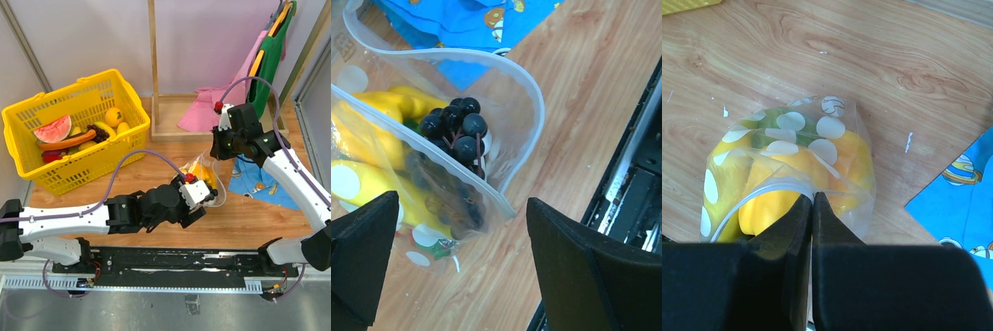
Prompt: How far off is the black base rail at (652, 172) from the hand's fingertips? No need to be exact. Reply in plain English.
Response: Distance from the fingertips to the black base rail at (652, 172): 0.28 m.

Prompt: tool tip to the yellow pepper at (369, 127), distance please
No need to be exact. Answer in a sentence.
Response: The separation between the fingertips and the yellow pepper at (369, 127) measures 0.10 m.

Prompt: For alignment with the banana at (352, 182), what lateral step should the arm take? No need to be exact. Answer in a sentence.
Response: The off-center distance of the banana at (352, 182) from the gripper centerline is 0.09 m to the left.

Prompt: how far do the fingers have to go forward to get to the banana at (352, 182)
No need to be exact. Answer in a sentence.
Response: The forward distance from the fingertips along the tool axis to the banana at (352, 182) is 0.04 m.

